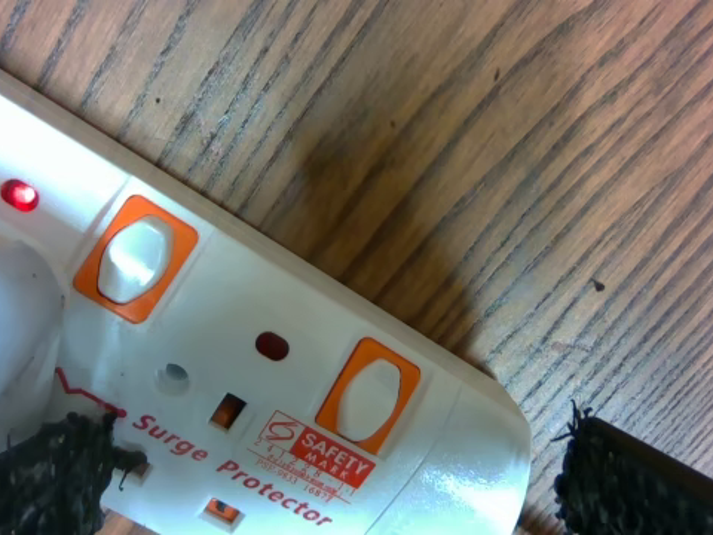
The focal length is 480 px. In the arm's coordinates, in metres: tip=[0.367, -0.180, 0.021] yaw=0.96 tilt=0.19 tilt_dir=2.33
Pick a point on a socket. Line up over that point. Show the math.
Socket: at (312, 357)
Where the gripper would land: (337, 423)
Offset right in the image: about -0.005 m
Offset up in the image: about 0.014 m
Image right, in the arm's axes = (cos(yaw), sin(yaw)) = (cos(0.96), sin(0.96)) = (0.574, 0.819)
Image up, in the arm's axes = (-sin(yaw), cos(yaw)) = (-0.819, 0.574)
Move = offset right * image right + offset up * image up = -0.005 * (0.574, 0.819) + 0.014 * (-0.819, 0.574) = (-0.014, 0.004) m
Target = tip + move = (0.367, -0.180) + (-0.014, 0.004) = (0.353, -0.176) m
Length of the move = sqrt((-0.014)^2 + 0.004^2) = 0.015 m
Lined up already (within 0.02 m)? 0.015 < 0.02, so yes
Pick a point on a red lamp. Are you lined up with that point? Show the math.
Red lamp: at (20, 193)
Where the gripper would land: (337, 423)
Offset right in the image: about -0.059 m
Offset up in the image: about 0.048 m
Image right, in the arm's axes = (cos(yaw), sin(yaw)) = (cos(0.96), sin(0.96)) = (0.574, 0.819)
Image up, in the arm's axes = (-sin(yaw), cos(yaw)) = (-0.819, 0.574)
Move = offset right * image right + offset up * image up = -0.059 * (0.574, 0.819) + 0.048 * (-0.819, 0.574) = (-0.073, -0.021) m
Target = tip + move = (0.367, -0.180) + (-0.073, -0.021) = (0.294, -0.201) m
Length of the move = sqrt((-0.073)^2 + (-0.021)^2) = 0.076 m
Lined up (within 0.02 m)? 0.076 >= 0.02, so no
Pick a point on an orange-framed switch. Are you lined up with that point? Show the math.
Orange-framed switch: at (135, 256)
Where the gripper would land: (337, 423)
Offset right in the image: about -0.040 m
Offset up in the image: about 0.036 m
Image right, in the arm's axes = (cos(yaw), sin(yaw)) = (cos(0.96), sin(0.96)) = (0.574, 0.819)
Image up, in the arm's axes = (-sin(yaw), cos(yaw)) = (-0.819, 0.574)
Move = offset right * image right + offset up * image up = -0.040 * (0.574, 0.819) + 0.036 * (-0.819, 0.574) = (-0.052, -0.012) m
Target = tip + move = (0.367, -0.180) + (-0.052, -0.012) = (0.315, -0.192) m
Length of the move = sqrt((-0.052)^2 + (-0.012)^2) = 0.053 m
Lined up (within 0.02 m)? 0.053 >= 0.02, so no
